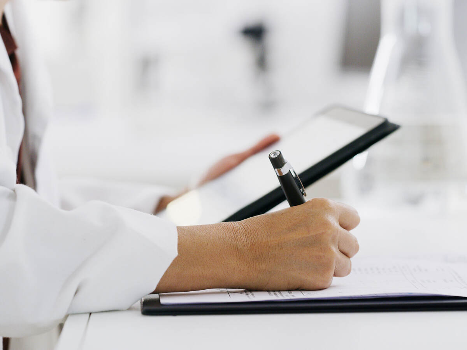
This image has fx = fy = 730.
How far is the pen clip seen at <298, 181> located from the black pen seen at <287, 179>?
I'd say 0.015 meters.
between the tablet seen at <259, 173> and the black pen seen at <287, 179> which is further from camera
I think the tablet.
Camera distance of the pen clip seen at <298, 181>?
About 0.512 meters from the camera.
What's the camera's distance to the surface at <403, 294>?
0.462 meters, roughly.
In this picture, how far from the camera is the surface at <96, 207>?
About 0.470 meters.
Could you estimate how far the surface at <250, 280> is from the camera?
It's about 0.481 meters away.
Say the depth of the surface at <107, 226>.
The surface at <107, 226> sits about 0.457 meters away.
